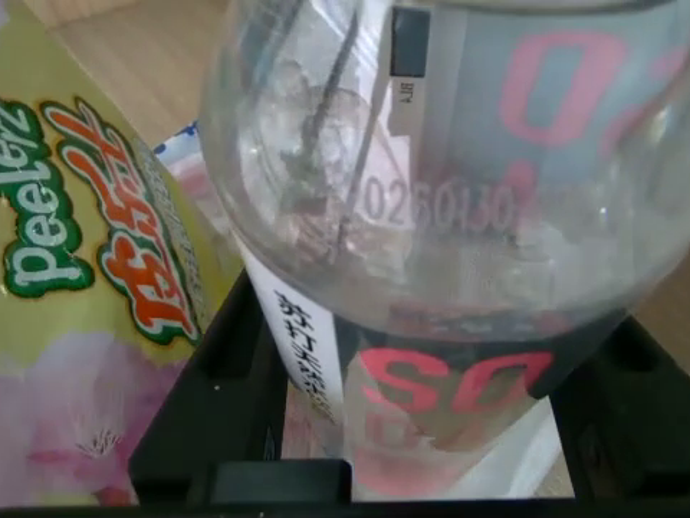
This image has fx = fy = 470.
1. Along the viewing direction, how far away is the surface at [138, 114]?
About 13.0 in
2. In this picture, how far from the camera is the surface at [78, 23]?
About 16.0 in
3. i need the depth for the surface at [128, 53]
About 14.9 in
